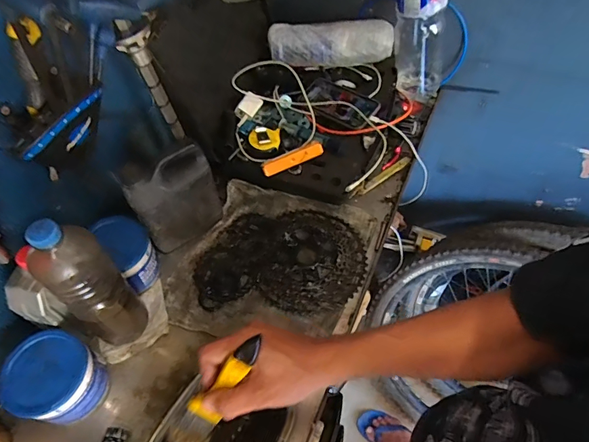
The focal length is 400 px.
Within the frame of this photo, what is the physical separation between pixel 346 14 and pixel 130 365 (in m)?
0.801

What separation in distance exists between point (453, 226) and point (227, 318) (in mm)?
841

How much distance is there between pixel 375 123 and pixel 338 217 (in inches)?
7.13

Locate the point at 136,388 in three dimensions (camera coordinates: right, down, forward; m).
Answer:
(-0.231, 0.244, 0.587)

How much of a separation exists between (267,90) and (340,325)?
491 mm

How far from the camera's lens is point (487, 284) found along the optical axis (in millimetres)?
1106

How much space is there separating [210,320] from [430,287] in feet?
2.520

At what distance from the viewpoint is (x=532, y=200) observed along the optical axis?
3.324 feet

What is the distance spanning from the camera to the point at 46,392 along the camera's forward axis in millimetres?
490

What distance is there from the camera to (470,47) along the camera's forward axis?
0.787m

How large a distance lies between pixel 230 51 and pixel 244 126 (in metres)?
0.141

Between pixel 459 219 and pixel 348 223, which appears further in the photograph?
pixel 459 219

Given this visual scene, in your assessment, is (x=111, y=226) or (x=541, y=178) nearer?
(x=111, y=226)

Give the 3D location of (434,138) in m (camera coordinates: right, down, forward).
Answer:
(0.347, -0.204, 0.998)

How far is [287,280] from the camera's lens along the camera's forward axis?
64.6 centimetres

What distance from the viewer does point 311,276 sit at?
0.648 m

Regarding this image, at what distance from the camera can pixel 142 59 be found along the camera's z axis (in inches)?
21.72

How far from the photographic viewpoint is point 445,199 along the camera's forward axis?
1136mm

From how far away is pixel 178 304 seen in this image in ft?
2.109

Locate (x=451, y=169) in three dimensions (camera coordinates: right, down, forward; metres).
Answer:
(0.409, -0.133, 1.048)

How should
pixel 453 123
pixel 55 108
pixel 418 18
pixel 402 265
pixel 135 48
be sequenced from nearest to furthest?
pixel 55 108 → pixel 135 48 → pixel 418 18 → pixel 453 123 → pixel 402 265

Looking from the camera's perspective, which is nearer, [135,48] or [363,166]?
[135,48]

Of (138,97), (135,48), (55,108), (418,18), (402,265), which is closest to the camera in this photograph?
(55,108)
